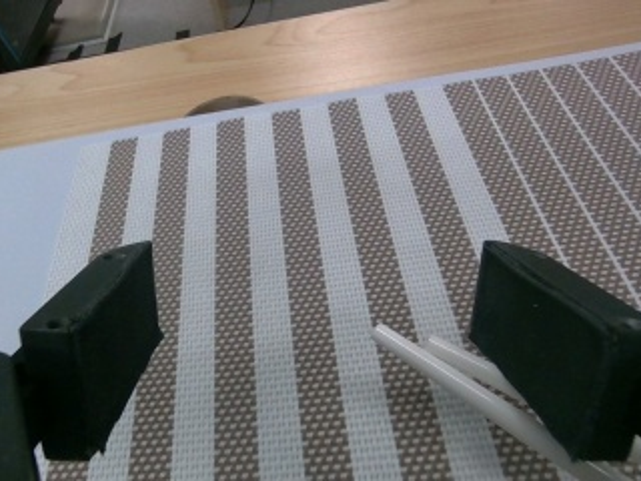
Question: Given pixel (x=7, y=19) and pixel (x=107, y=365), return the one closer to the camera. Format: JSON
Answer: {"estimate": "pixel (x=107, y=365)"}

Question: Given pixel (x=473, y=193) and pixel (x=39, y=349), return the one closer to the camera. Format: JSON
Answer: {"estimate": "pixel (x=39, y=349)"}

Question: Given pixel (x=75, y=217) and pixel (x=621, y=247), return the one closer to the camera. Format: JSON
Answer: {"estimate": "pixel (x=621, y=247)"}

